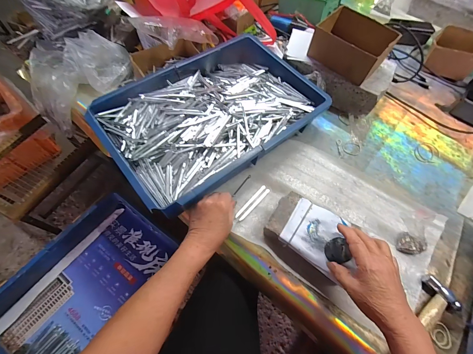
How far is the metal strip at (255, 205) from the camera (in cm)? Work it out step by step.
Opposite edges: (269, 189), (239, 221)
True span ≈ 8.5 cm
Span in pixels = √((269 - 239)² + (221 - 189)²) = 44 px
Focal length ≈ 230 px
Distance = focal length · true span / span in pixels = 230 · 8.5 / 44 = 44.4 cm
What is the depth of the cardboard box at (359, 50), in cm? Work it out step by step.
Opposite edges: (317, 24), (381, 63)
True span ≈ 17.1 cm
Span in pixels = √((381 - 317)² + (63 - 24)²) = 75 px
Distance = focal length · true span / span in pixels = 230 · 17.1 / 75 = 52.4 cm
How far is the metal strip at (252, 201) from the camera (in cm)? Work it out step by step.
Opposite edges: (265, 186), (235, 218)
True span ≈ 8.7 cm
Span in pixels = √((265 - 235)² + (218 - 186)²) = 44 px
Distance = focal length · true span / span in pixels = 230 · 8.7 / 44 = 45.5 cm
